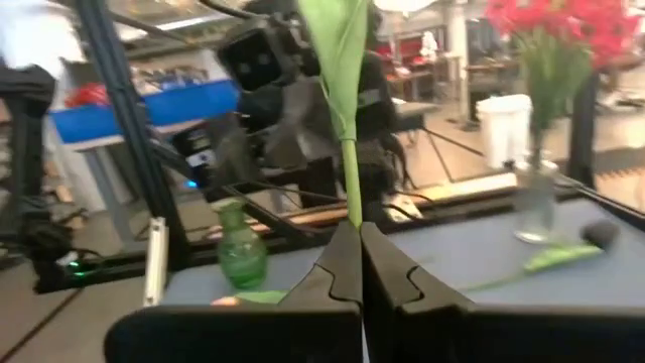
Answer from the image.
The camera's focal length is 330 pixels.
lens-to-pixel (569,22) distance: 0.340 m
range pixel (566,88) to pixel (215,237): 0.617 m
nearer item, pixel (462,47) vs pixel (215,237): Pixel (215,237)
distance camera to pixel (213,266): 0.580 m
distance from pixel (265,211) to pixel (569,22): 0.486 m
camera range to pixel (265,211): 0.575 m
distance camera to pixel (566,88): 0.377 m
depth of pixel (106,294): 0.560 m
